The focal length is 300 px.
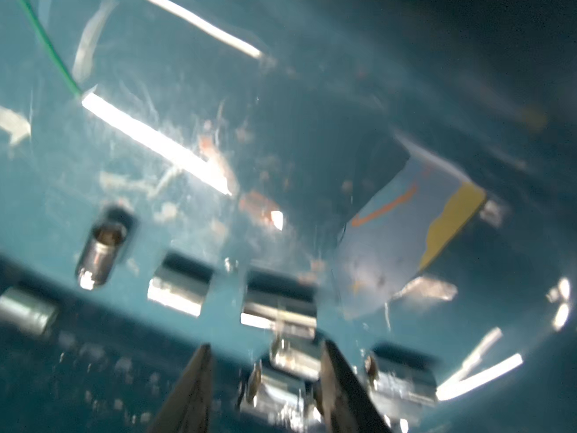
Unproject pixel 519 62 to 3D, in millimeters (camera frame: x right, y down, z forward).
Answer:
(55, -34, 75)

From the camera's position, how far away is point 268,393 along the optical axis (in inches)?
4.97

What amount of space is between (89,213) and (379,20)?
0.328ft

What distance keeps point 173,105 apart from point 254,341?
0.092 metres

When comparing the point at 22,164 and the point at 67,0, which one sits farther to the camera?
the point at 22,164

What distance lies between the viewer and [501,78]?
0.077 meters

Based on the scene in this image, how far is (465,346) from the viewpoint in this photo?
0.123m

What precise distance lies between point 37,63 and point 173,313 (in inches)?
3.55

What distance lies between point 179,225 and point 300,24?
0.065 metres

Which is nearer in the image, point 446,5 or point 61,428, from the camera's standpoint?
point 446,5

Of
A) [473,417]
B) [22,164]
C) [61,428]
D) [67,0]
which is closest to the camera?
[67,0]

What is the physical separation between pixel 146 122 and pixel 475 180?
0.094 m

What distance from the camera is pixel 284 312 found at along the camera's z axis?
0.344ft

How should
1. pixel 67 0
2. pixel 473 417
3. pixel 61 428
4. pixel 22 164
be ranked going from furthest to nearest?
pixel 473 417
pixel 61 428
pixel 22 164
pixel 67 0

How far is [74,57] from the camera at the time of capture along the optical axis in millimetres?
70

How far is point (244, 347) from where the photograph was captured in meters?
0.127

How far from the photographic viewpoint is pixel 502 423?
12.3 centimetres

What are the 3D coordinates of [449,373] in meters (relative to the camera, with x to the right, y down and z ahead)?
(0.065, 0.059, 0.131)

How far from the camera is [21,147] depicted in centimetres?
8.1

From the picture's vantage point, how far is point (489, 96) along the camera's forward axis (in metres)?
0.079

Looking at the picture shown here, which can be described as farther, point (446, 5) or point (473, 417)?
point (473, 417)

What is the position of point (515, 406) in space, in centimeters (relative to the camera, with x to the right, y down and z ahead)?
(8.2, 6.5, 12.1)
